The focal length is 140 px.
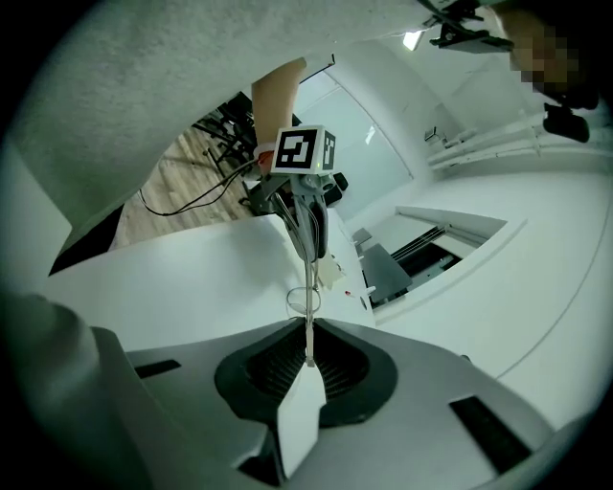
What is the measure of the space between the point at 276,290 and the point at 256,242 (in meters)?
0.08

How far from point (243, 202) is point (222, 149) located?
1.02m

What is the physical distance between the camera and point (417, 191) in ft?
7.73

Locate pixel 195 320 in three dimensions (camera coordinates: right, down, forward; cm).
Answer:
(-10.0, 6.5, 10.0)

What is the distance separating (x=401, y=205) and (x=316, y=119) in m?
2.36

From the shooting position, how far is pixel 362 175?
2517mm

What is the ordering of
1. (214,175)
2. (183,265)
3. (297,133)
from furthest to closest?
(214,175) → (297,133) → (183,265)

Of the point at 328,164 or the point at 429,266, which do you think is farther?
the point at 429,266

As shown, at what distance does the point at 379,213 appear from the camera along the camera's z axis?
2.64m

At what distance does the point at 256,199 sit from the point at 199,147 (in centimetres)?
187.5

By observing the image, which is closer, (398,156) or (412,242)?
(412,242)

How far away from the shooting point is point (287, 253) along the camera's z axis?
0.30m

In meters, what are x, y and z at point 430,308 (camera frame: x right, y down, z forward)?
(0.576, 0.296, 0.537)

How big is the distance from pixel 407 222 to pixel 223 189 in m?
2.48

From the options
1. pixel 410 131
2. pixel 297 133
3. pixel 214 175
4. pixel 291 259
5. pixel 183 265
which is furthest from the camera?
pixel 410 131

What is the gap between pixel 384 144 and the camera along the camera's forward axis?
2.25 meters

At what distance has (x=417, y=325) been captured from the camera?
517 millimetres

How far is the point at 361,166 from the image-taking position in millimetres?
2467

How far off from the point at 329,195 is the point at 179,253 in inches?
106.37

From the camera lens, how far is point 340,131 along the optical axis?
92.08 inches

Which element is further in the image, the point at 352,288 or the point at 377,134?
the point at 377,134

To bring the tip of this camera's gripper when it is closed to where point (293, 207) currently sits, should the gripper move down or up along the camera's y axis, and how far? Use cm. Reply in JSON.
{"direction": "up", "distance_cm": 11.0}

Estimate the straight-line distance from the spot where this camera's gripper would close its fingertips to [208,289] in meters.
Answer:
0.10

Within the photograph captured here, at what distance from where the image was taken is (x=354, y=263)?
3.303ft

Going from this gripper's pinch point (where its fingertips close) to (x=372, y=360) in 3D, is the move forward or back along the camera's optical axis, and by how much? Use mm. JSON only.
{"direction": "back", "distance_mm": 60}

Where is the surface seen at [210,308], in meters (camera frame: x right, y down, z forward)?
(-0.095, 0.060, 0.117)

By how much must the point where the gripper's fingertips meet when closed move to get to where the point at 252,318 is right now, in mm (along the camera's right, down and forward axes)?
(-58, 30, 44)
